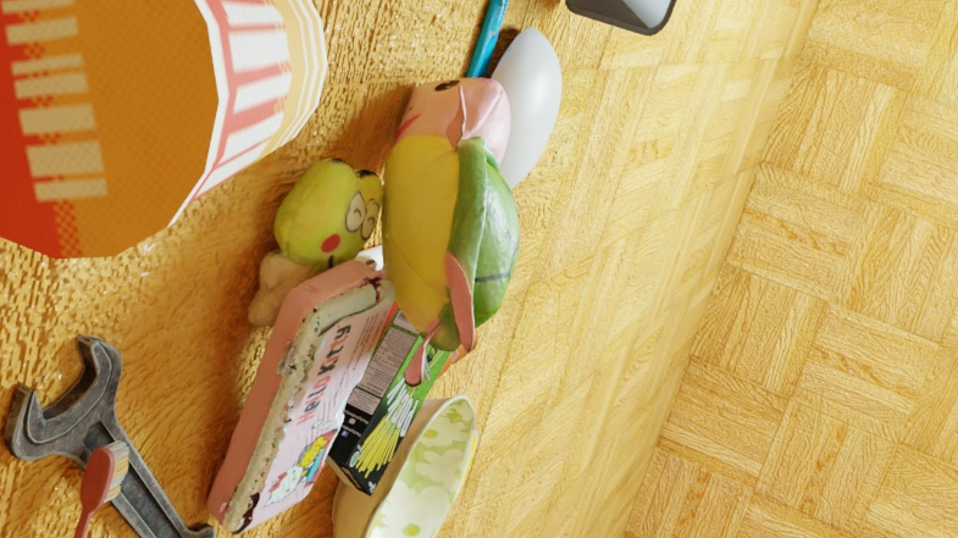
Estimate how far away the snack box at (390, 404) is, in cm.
81.4
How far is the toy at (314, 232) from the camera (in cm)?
68.2
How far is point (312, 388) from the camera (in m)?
0.67
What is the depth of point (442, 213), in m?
0.67
